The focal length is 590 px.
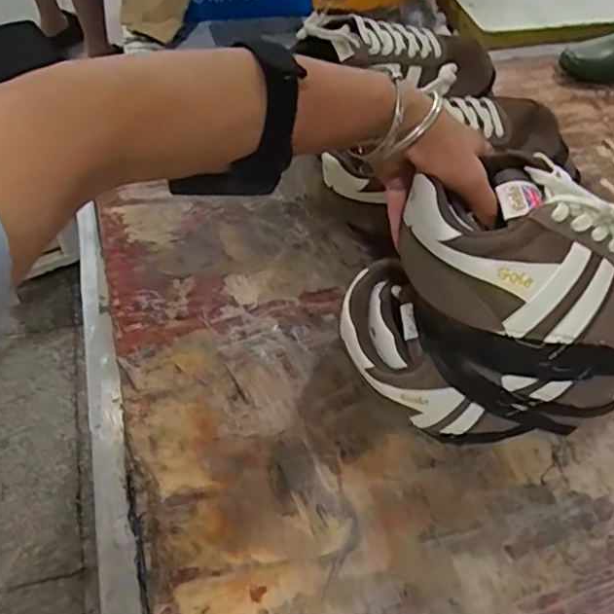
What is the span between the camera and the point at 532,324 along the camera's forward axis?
0.391 metres

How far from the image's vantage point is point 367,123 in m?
0.360

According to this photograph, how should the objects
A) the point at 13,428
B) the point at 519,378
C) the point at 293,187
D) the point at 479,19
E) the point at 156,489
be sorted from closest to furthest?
1. the point at 519,378
2. the point at 156,489
3. the point at 293,187
4. the point at 479,19
5. the point at 13,428

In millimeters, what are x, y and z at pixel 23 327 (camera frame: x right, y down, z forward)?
(-699, 52, 1465)

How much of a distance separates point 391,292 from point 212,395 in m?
0.195

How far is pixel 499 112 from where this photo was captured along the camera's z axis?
0.606 metres

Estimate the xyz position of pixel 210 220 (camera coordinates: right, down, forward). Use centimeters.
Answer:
(-11.5, -10.3, 70.8)

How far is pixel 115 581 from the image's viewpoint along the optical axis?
0.467 meters

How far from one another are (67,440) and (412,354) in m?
1.047

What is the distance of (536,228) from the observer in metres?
0.391

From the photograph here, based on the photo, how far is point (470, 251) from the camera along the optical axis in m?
0.386

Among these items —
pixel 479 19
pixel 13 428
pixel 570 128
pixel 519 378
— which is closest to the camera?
pixel 519 378

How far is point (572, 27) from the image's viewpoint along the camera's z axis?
38.87 inches

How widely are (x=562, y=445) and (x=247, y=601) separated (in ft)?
1.045

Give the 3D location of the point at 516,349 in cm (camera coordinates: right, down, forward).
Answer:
(15.2, 3.1, 42.4)

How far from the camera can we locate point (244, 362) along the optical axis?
583 millimetres

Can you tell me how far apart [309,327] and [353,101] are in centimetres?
30.5

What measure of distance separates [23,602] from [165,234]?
83.9 cm

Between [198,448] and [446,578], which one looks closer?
[446,578]

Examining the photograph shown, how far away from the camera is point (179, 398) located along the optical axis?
0.553m

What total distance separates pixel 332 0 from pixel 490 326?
76.9 cm

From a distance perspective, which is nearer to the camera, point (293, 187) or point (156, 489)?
point (156, 489)

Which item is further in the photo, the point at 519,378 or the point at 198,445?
the point at 198,445
